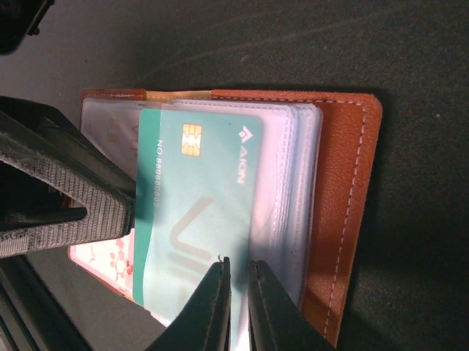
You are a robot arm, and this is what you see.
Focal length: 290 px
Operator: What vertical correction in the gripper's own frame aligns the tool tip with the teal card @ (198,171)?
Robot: 2.8 cm up
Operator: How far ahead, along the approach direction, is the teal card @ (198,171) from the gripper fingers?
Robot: 2.1 cm
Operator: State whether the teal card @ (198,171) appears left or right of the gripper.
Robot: Left
